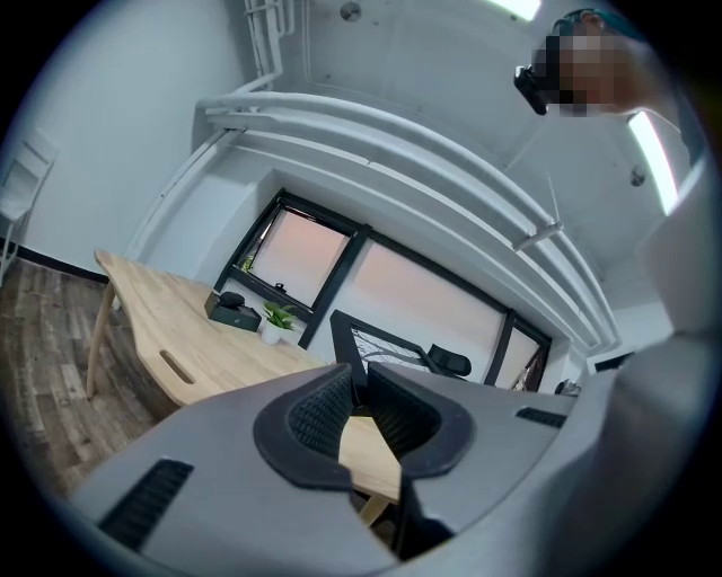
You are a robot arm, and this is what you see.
Quick check: how far is the spot at pixel <432, 224> from the spot at pixel <273, 357>?
a. 1293 mm
b. 2745 mm
c. 5830 mm
Answer: a
what is distance of the spot at pixel <258, 303> to the camera
a. 2615 mm
b. 1297 mm
Answer: b
Depth comparison between the spot at pixel <334, 220> and the spot at pixel <483, 218>: which is farther?
a. the spot at pixel <334, 220>
b. the spot at pixel <483, 218>
Answer: a
How far away from the viewer does the spot at pixel <369, 435> sit?
a. 395 mm
b. 201 mm
Answer: a
Between the spot at pixel <314, 260> and the spot at pixel <273, 357>, which is nearer the lens?
a. the spot at pixel <314, 260>
b. the spot at pixel <273, 357>
Answer: b
What distance is the spot at pixel <432, 224> from the camera at?
a. 2170 mm
b. 1176 mm
Answer: b
